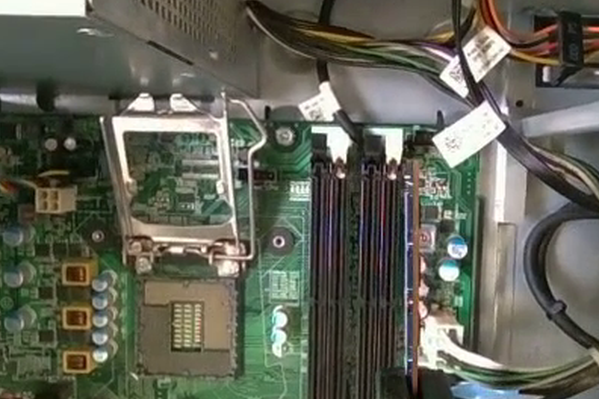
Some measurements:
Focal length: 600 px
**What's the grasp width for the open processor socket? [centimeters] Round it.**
4 centimeters.

